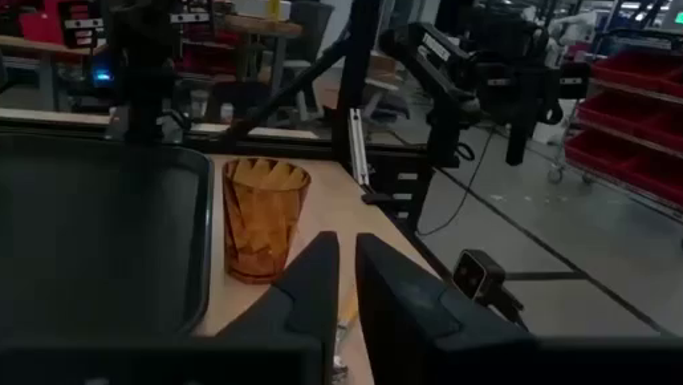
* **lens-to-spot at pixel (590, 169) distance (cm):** 341
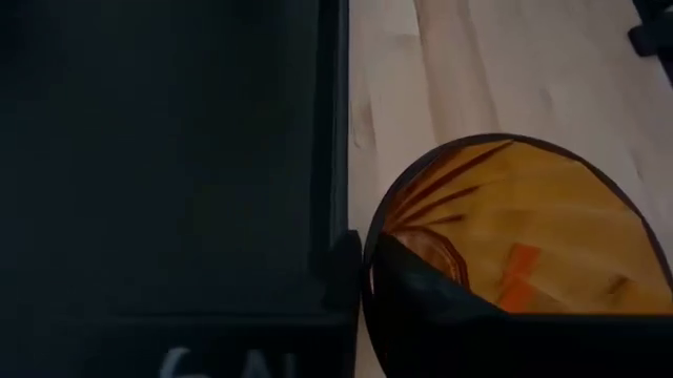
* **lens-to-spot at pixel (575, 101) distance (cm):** 25
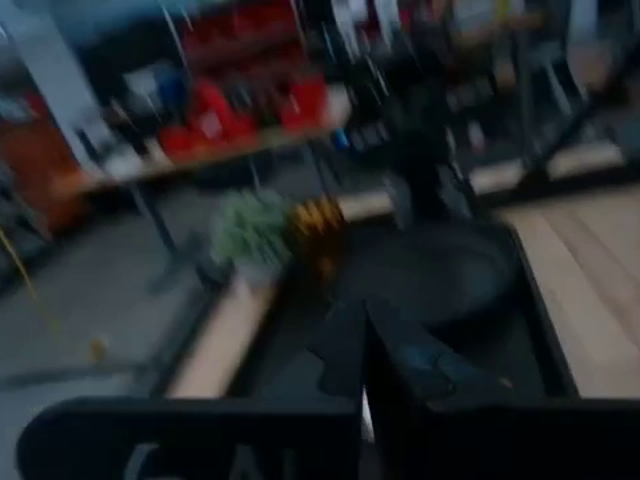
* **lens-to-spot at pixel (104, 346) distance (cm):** 236
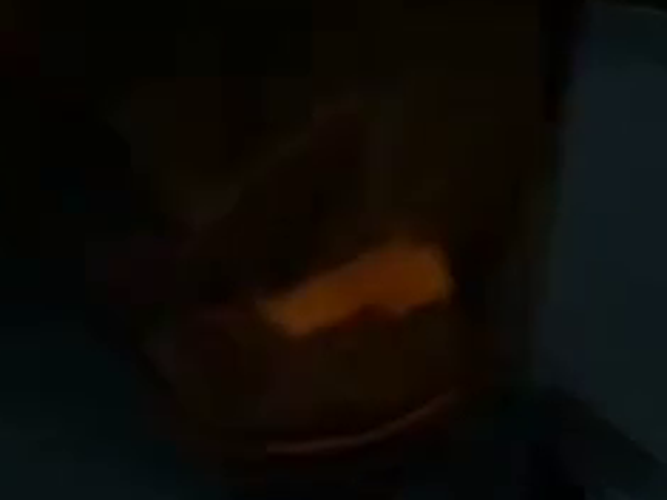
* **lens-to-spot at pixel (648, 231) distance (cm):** 14
